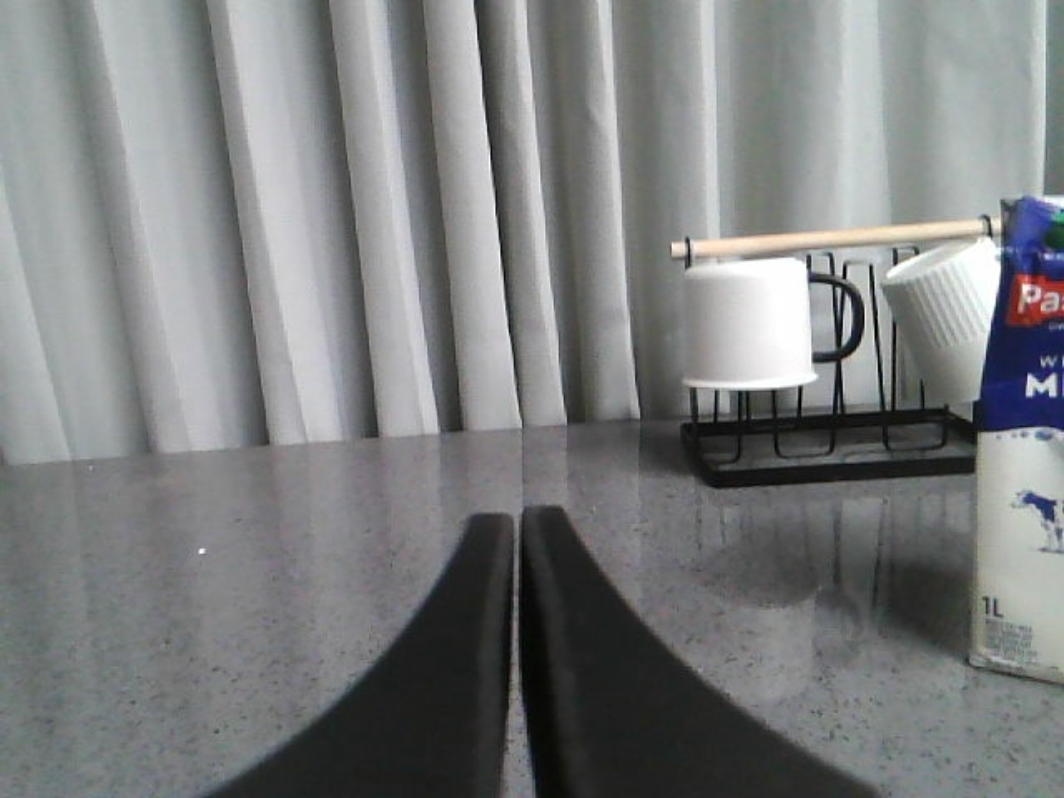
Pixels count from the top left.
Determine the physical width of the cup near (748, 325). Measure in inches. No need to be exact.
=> around 4 inches
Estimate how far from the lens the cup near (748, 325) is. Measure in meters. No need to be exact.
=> around 0.56 meters
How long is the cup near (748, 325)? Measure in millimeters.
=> around 125 millimeters
